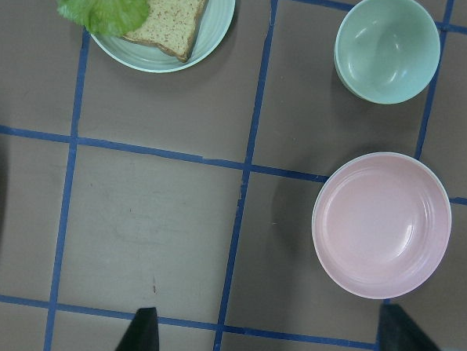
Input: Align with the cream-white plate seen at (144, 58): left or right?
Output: left
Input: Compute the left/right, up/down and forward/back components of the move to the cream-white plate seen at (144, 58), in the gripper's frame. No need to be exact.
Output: left by 14 cm, up by 19 cm, forward by 35 cm
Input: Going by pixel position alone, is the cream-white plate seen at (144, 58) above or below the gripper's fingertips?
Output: above
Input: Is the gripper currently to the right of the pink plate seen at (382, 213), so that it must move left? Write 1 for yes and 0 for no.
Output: 0
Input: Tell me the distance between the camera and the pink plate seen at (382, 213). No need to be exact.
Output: 53 cm
